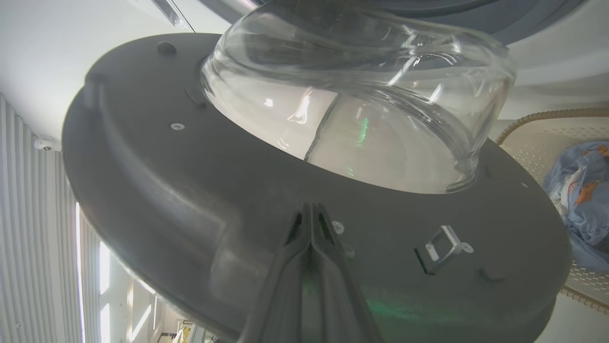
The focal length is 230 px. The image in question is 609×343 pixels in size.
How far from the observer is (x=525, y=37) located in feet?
0.815

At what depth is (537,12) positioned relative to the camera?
0.217 m

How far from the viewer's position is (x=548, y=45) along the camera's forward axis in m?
0.245

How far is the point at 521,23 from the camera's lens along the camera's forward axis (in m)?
0.233

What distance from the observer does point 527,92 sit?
1.107ft

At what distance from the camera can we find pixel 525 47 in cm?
26.3
